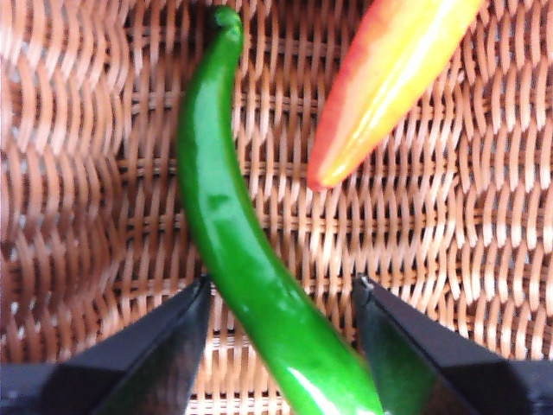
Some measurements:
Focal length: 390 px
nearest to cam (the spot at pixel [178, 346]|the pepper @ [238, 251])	The spot at pixel [178, 346]
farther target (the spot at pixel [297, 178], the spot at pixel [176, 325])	The spot at pixel [297, 178]
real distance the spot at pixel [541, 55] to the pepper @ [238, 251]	12.5 cm
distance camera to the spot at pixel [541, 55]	13.8 cm
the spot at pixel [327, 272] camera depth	15.4 cm
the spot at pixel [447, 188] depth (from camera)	15.9 cm
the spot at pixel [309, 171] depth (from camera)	14.0 cm
